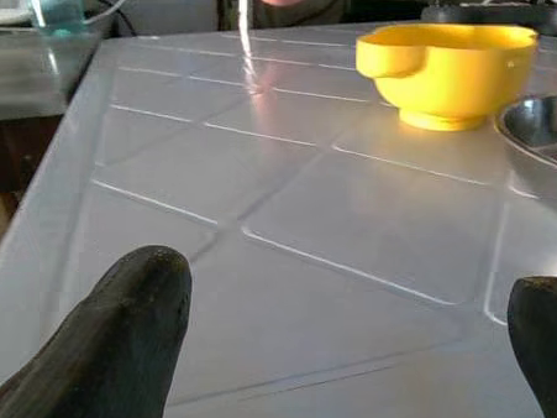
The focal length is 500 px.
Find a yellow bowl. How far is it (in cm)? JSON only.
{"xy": [448, 76], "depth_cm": 29.9}
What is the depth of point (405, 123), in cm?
34.8
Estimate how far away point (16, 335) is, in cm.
16.0
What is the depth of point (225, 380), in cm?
14.4
